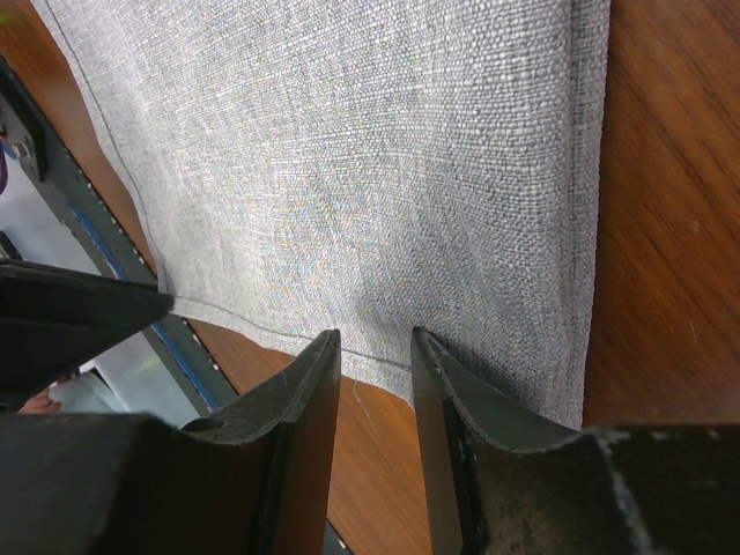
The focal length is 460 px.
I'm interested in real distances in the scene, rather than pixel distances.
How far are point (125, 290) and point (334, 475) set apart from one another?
160mm

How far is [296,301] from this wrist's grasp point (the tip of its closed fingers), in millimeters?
56

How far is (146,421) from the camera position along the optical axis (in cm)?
3.5

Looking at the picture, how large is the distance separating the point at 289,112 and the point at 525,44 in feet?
0.271

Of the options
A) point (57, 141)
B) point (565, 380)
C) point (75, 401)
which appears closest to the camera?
point (565, 380)

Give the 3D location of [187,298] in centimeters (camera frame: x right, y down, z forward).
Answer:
(-11.3, 0.8, 26.8)

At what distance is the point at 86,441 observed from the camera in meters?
0.033

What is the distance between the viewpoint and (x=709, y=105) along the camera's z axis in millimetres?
74

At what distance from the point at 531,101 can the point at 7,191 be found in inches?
25.23

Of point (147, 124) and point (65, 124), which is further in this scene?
point (65, 124)

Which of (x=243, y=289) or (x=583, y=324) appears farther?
(x=243, y=289)

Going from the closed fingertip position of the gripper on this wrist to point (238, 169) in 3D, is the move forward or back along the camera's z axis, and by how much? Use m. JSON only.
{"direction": "forward", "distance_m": 0.028}

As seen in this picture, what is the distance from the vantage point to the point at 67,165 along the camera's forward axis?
331 millimetres

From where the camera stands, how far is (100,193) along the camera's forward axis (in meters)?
0.317

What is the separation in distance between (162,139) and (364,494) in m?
0.213

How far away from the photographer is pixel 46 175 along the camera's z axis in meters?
0.371

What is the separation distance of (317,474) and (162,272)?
0.217m

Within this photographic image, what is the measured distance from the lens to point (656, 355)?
0.330 feet

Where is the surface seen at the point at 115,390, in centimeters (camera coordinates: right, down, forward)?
(-42.2, 16.9, 72.0)

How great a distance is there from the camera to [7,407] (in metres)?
0.213

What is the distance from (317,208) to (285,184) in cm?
1.7

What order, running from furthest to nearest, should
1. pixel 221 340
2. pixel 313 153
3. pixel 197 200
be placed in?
pixel 221 340, pixel 197 200, pixel 313 153

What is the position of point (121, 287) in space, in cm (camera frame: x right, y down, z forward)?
(-13.8, 0.1, 24.3)

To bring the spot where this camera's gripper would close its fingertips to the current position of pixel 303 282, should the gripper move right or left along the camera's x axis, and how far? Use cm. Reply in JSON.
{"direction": "left", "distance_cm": 2.9}

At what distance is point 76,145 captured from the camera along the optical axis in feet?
0.991

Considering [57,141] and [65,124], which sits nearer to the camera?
[65,124]

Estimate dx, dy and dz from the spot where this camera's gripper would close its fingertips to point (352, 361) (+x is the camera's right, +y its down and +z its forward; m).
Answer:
(-0.009, 0.013, 0.032)
